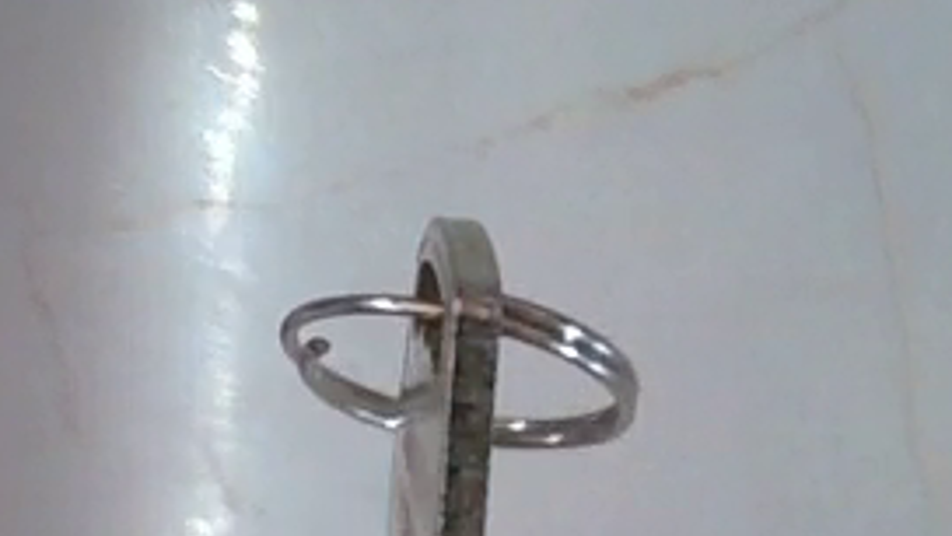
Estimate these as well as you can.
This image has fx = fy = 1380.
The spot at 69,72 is 0.0 cm above the table.
